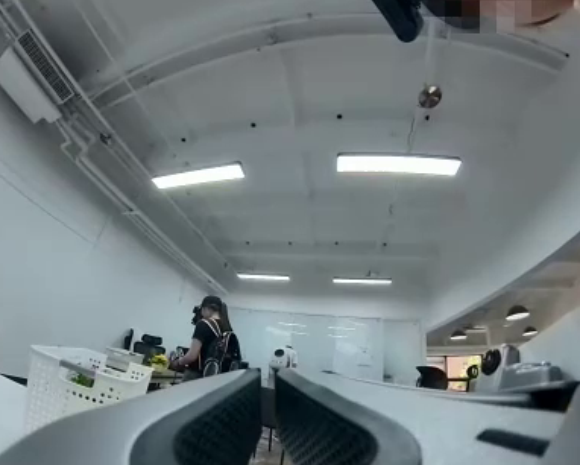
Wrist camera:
By my estimate, pixel 447,208 is 12.1 feet from the camera.
Depth-wise, pixel 477,265 exceeds pixel 110,339 by 1.6 feet.
Of pixel 274,152 and pixel 401,275, nearest the camera position is pixel 274,152.
Between pixel 302,341 and pixel 138,114, the lens is nearest to pixel 138,114.
Pixel 401,275 lies at a distance from pixel 302,341 of about 9.8 feet.
